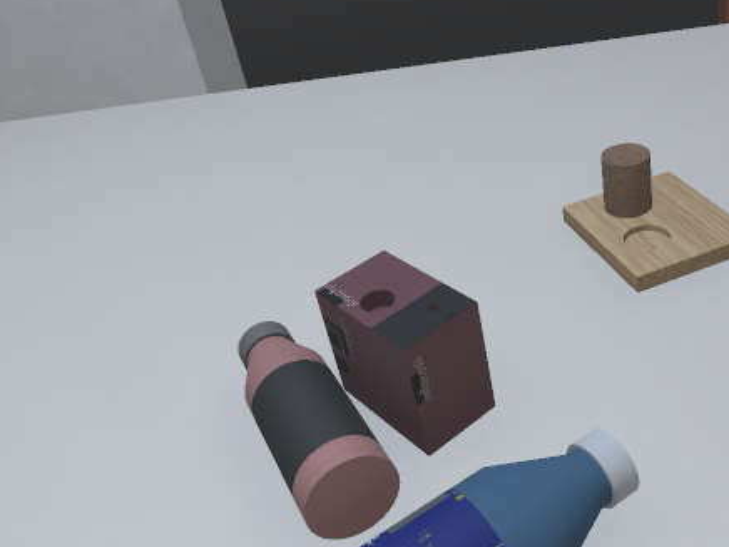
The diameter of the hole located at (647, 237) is 2.8cm.
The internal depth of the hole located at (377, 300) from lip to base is 1.0cm.
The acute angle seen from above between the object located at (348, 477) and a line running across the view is 67 deg.
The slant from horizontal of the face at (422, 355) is 90 deg.
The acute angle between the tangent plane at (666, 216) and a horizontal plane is 0 deg.
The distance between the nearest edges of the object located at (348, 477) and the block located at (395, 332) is 0.6cm.
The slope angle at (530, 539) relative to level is 48 deg.
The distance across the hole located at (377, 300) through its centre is 1.8cm.
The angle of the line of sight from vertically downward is 57 deg.
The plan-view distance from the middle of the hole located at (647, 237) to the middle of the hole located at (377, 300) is 18.5cm.
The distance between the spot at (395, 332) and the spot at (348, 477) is 6.8cm.
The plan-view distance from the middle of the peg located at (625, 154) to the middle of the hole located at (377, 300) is 20.7cm.
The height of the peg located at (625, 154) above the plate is 3.8cm.
